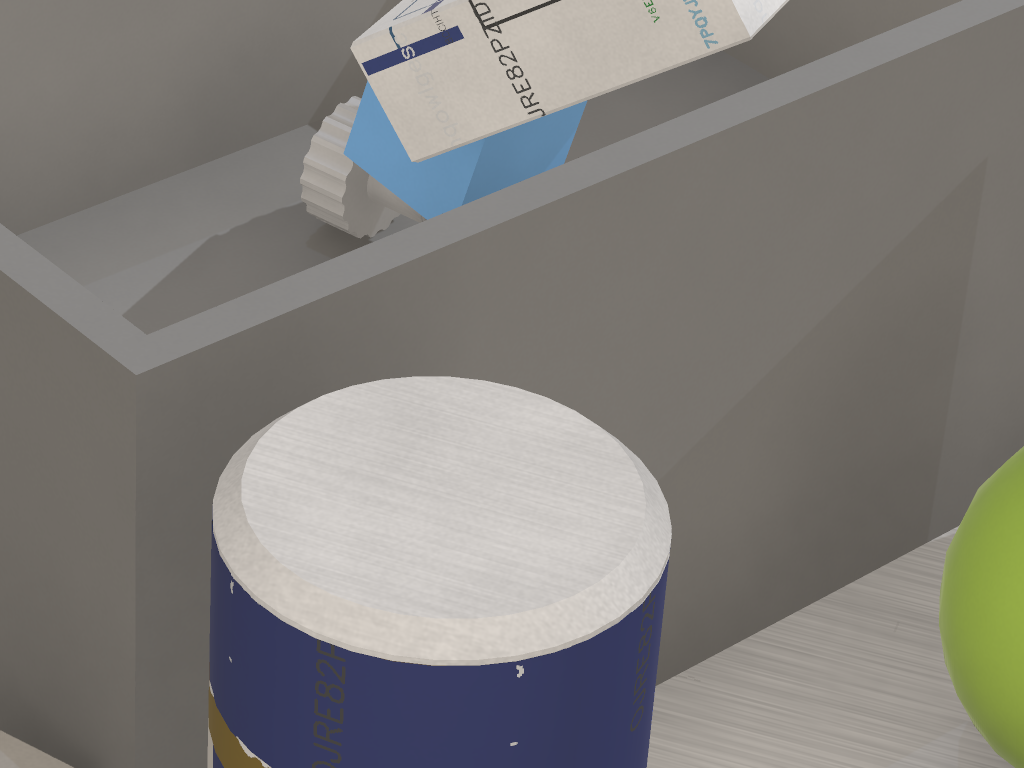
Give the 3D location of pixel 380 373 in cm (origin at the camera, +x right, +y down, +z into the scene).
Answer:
(-2.1, -0.2, 58.6)

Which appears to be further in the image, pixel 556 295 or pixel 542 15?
pixel 542 15

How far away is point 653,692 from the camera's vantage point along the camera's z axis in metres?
0.536

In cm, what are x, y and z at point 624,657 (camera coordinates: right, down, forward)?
(1.6, 3.8, 51.6)

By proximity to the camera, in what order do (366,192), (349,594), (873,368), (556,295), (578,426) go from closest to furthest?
(349,594)
(578,426)
(556,295)
(873,368)
(366,192)

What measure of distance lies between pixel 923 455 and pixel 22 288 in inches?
8.40

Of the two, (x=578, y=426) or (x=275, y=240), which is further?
(x=275, y=240)

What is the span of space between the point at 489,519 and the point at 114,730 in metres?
0.101

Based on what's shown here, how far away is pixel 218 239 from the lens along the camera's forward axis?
31.27 inches

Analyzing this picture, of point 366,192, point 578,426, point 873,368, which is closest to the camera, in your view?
point 578,426

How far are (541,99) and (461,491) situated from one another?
0.197m

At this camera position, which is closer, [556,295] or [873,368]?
[556,295]

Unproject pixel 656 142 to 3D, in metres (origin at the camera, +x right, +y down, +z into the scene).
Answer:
(0.024, -0.040, 0.612)

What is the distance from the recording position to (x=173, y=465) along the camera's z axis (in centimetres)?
56.3

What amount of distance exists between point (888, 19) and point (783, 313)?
0.191m

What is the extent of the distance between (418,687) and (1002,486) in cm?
17.6

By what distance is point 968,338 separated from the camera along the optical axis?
27.54 inches

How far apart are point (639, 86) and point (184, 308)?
14.3cm

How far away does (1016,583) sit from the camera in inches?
24.84

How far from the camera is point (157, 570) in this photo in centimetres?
57.2

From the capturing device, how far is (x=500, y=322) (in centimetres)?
60.0

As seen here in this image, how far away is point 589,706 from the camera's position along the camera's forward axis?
51.5cm

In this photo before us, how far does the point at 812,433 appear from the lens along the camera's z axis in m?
0.679
